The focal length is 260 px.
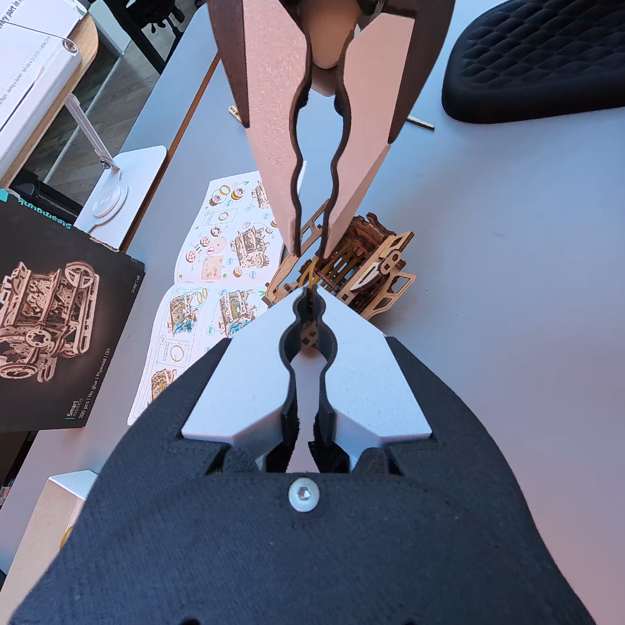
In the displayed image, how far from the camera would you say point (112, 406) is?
0.923ft

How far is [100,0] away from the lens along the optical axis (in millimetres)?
3028

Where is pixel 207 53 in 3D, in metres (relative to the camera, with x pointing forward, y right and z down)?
(0.490, -0.197, -0.483)

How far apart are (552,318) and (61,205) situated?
7.317ft

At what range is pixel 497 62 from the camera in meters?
0.21

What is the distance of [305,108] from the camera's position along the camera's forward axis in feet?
1.06

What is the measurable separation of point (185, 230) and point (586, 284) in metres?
0.38

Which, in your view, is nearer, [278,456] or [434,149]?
[278,456]

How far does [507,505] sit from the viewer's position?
5.2 centimetres

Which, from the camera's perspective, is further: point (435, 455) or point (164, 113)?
point (164, 113)

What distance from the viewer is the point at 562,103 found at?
0.19 m

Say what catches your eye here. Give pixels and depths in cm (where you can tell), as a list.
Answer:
- black quilted cushion [541, 57]: 20.2 cm
- black model box [50, 325]: 25.4 cm
- brown laser-cut wooden model [365, 274]: 14.3 cm
- open white instruction booklet [216, 287]: 27.8 cm
- thin yellow rubber band [309, 277]

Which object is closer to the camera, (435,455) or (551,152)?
(435,455)

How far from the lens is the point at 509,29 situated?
0.22 m

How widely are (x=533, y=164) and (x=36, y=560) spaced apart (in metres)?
0.53

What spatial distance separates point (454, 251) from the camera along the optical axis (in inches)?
7.78

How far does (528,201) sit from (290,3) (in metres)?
0.19

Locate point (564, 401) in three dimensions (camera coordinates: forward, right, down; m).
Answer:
(0.147, 0.142, 0.050)
